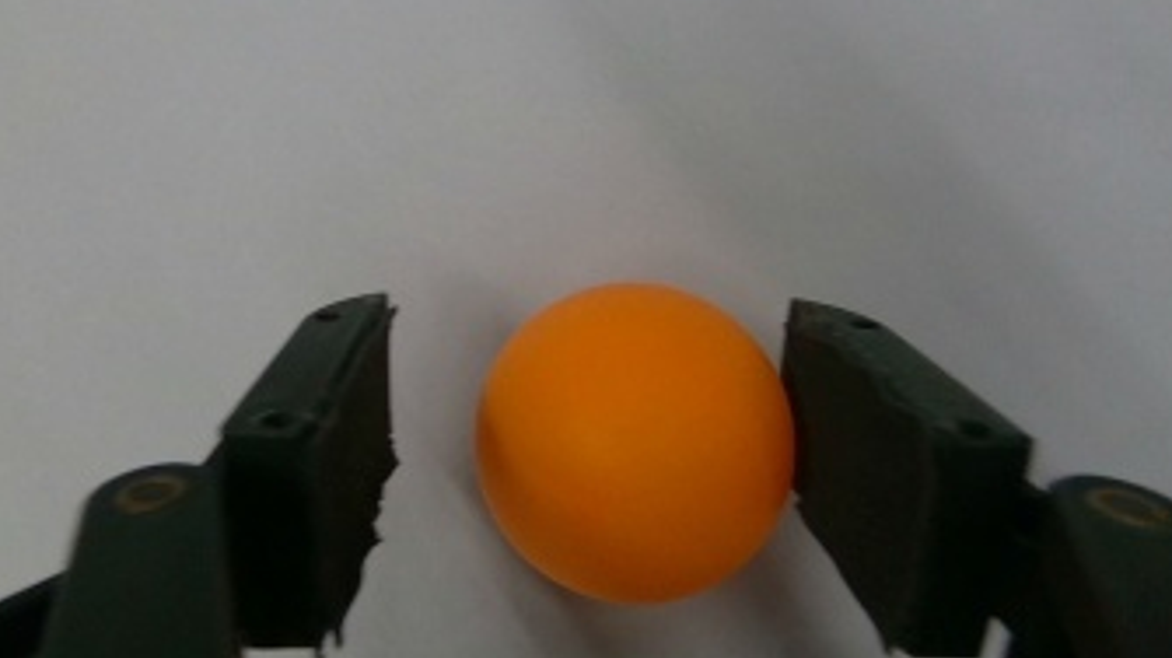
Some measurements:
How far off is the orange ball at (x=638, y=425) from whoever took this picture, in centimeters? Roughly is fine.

Approximately 9 cm

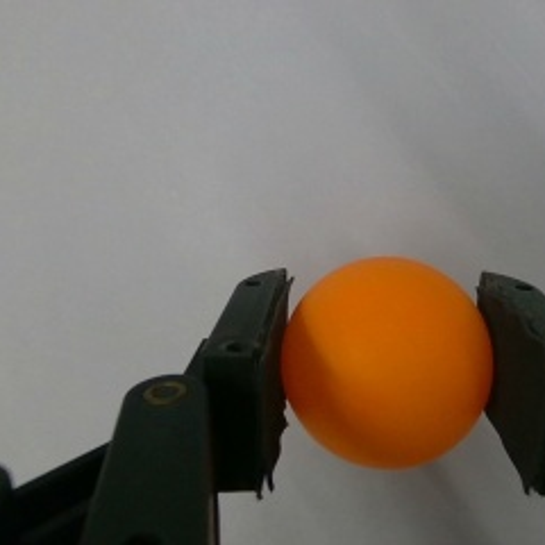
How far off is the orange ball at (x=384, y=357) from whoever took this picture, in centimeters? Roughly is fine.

Approximately 8 cm

